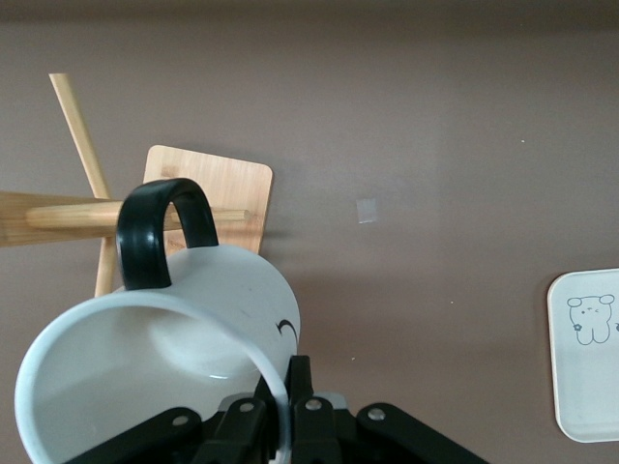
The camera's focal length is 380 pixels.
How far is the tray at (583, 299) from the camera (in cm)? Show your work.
Physical size ≈ 22.0 cm
Edge pixels: (583, 272), (583, 441)
Apparent size = 441 − 272 = 169 px
Distance = focal length × physical size / apparent size = 380 × 22.0 / 169 = 49.5 cm
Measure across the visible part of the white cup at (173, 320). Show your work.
Physical size ≈ 9.3 cm
Edge pixels: (52, 322), (299, 319)
Apparent size = √((299 − 52)² + (322 − 319)²) = 247 px
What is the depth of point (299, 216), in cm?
48.6
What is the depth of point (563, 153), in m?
0.478
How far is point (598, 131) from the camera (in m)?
0.476
